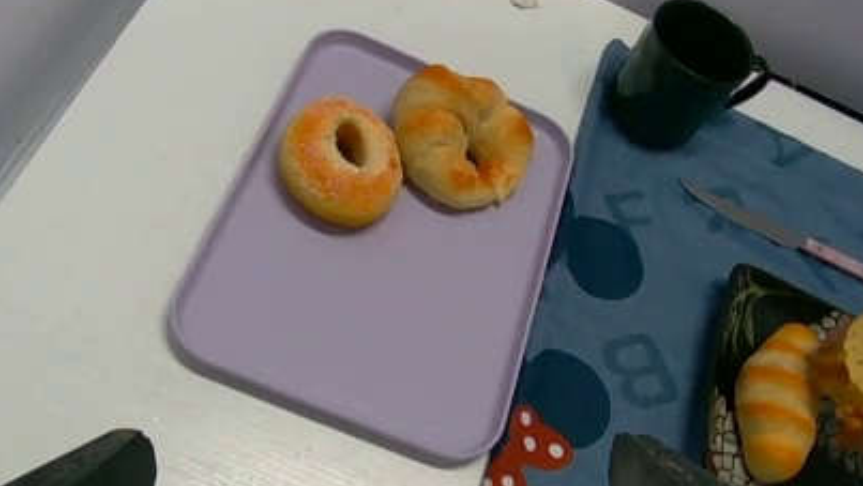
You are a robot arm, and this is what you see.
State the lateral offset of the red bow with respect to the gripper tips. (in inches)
right by 3.4in
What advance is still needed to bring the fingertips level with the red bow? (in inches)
8.6in
